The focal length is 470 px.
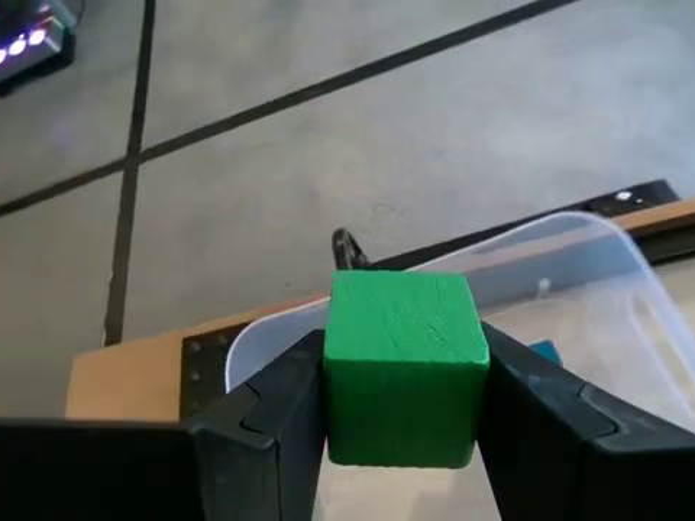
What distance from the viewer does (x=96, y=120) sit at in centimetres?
201.0

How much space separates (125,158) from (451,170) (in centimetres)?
128.4

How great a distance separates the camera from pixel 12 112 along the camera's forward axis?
7.461 ft

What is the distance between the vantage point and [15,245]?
1805 millimetres

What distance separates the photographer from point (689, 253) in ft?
0.868

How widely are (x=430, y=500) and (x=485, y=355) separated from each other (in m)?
0.204

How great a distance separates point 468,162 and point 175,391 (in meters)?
1.169

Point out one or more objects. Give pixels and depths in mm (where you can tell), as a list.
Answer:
- green block (403, 368): 84 mm
- blue block (542, 352)

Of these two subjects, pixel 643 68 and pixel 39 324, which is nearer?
pixel 643 68

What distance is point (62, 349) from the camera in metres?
1.490

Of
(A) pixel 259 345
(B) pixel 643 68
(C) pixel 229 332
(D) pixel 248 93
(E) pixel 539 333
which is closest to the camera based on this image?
(A) pixel 259 345

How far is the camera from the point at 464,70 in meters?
1.481

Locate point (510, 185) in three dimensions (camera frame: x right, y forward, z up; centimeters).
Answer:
(43.1, 125.3, 19.8)

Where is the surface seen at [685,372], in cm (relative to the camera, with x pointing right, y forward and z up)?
(17.5, 24.4, -5.8)

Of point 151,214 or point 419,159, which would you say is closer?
point 419,159

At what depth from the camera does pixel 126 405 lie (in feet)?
1.083

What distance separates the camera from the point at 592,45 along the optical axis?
1.372m

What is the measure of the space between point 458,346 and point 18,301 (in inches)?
78.32
